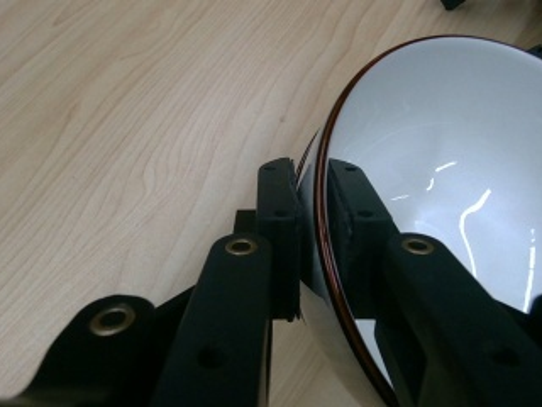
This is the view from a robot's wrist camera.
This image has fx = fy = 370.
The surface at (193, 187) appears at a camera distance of 22.5 cm.
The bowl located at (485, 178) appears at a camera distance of 17.3 cm.
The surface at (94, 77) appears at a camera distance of 25.5 cm.
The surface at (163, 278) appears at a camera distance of 20.8 cm.
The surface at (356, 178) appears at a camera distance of 10.0 cm.
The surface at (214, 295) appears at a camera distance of 6.5 cm.
